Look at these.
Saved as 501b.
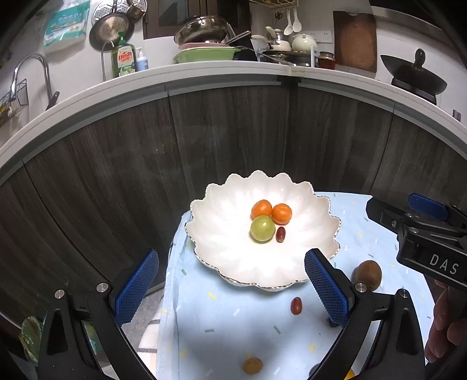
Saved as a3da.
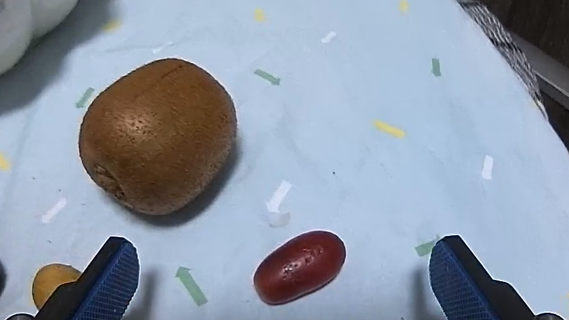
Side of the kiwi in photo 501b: right.
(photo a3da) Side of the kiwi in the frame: left.
